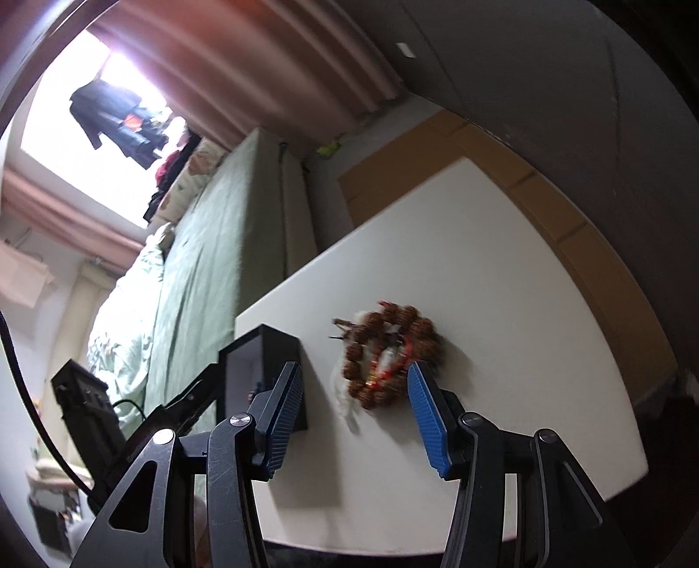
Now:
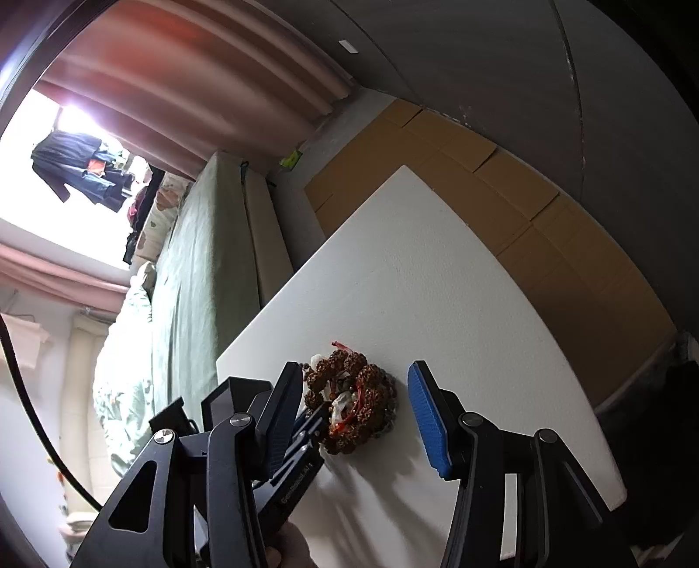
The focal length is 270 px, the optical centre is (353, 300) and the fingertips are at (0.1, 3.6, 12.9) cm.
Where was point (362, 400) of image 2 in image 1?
[413, 352]
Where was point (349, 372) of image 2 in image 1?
[398, 325]
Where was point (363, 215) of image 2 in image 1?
[417, 198]
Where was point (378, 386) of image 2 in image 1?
[430, 340]
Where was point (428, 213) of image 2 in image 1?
[487, 201]
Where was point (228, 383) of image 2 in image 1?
[259, 331]
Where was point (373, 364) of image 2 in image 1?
[425, 318]
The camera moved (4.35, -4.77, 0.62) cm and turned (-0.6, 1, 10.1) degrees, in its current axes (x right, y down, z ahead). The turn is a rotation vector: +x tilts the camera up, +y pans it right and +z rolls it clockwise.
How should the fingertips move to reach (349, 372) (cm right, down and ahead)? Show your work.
Same point in image 1: (398, 325)
Lens distortion: small
Without the rotation = (398, 325) rotated by (0.6, -1, -10.1) degrees = (397, 314)
Parallax in y = 314 - 372 = -58 px
Pixels from centre = 314 - 300 = 14 px
Depth = (focal length * move down - pixels from centre * move ahead) / parallax = (270 * (-4.77) - 14 * 0.62) / (-58) = (-1287.9 - 8.68) / (-58) = -1296.58 / (-58) = 22.4 cm
Right of the camera ~ -0.3 cm
Down from the camera ~ 6.2 cm
From the fingertips = (right, down, depth) - fingertips = (-0.3, 6.2, 22.4) - (0.1, 3.6, 12.9) = (-0.4, 2.6, 9.5) cm
Between the fingers? no
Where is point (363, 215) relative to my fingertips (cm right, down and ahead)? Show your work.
Same point in image 1: (417, 198)
Lens distortion: too large to triangulate
Depth by eye ~ 28.6 cm
Right of the camera ~ 1.2 cm
Down from the camera ~ -9.3 cm
From the fingertips = (right, down, depth) - fingertips = (1.2, -9.3, 28.6) - (0.1, 3.6, 12.9) = (1.1, -12.9, 15.7) cm
Between the fingers? no
